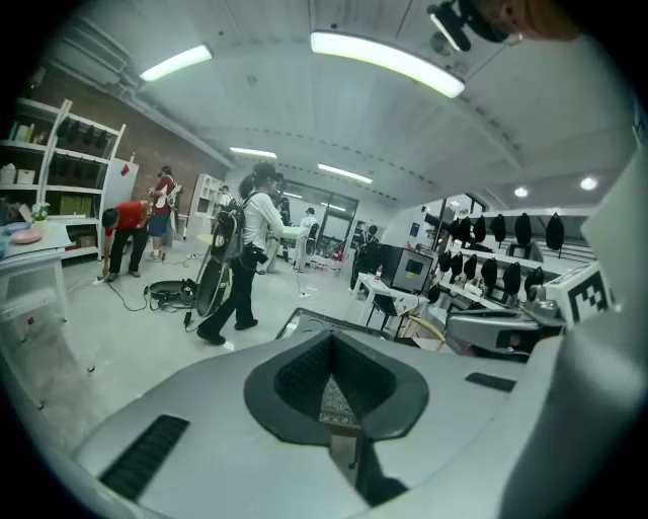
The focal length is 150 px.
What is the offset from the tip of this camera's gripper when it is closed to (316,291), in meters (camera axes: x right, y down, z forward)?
(-0.217, 0.604, 2.825)

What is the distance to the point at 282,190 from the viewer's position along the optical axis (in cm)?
426.8

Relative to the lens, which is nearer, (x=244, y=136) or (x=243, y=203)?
(x=243, y=203)

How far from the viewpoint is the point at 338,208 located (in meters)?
4.31

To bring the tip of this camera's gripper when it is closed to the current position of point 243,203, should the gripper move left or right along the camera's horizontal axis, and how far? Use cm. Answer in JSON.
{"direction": "left", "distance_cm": 60.8}

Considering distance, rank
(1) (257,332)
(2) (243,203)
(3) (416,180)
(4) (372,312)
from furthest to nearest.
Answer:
(3) (416,180) > (4) (372,312) > (1) (257,332) > (2) (243,203)

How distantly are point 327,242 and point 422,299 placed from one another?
125.36 inches

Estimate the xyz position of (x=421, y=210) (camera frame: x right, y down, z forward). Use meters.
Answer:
(3.307, -1.663, 4.735)

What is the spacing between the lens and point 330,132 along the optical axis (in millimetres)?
2217

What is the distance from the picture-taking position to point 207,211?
377.4cm

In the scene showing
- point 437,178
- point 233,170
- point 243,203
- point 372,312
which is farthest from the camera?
point 233,170

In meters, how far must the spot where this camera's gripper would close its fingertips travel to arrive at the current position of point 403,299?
1.76

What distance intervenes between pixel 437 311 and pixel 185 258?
4170 mm

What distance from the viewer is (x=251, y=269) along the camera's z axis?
1142 mm

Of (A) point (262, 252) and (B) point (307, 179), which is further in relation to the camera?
(B) point (307, 179)

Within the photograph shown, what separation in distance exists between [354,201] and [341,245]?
1.37 meters

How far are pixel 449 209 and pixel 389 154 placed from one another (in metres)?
4.72

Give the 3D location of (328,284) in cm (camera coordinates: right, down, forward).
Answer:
(3.4, 62.2, 354.1)

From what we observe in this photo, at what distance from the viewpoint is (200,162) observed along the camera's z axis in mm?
2954

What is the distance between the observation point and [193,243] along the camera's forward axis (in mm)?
3192

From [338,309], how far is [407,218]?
3817 mm

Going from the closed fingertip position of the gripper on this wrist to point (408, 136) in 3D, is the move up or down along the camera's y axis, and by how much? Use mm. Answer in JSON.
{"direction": "up", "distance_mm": 1841}

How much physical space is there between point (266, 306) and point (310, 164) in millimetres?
3703

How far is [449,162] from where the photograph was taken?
6.128ft

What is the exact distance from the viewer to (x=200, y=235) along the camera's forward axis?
1.62 meters

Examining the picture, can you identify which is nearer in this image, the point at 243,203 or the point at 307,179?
the point at 243,203

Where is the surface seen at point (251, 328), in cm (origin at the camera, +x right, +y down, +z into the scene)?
(-78.3, 73.9, 141.0)
